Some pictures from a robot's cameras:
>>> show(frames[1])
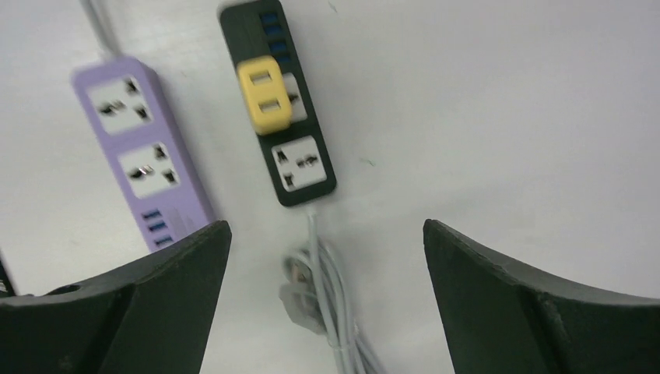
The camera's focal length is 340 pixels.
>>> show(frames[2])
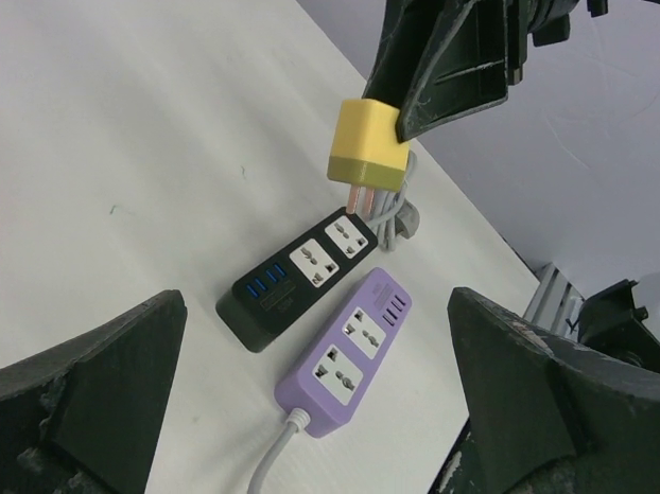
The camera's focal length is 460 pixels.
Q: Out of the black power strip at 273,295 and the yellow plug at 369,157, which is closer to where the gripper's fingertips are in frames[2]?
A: yellow plug
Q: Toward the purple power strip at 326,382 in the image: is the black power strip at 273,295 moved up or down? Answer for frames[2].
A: down
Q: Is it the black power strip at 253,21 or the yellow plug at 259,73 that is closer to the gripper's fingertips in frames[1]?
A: yellow plug
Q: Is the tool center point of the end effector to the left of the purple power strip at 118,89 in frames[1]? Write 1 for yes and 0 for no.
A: 0
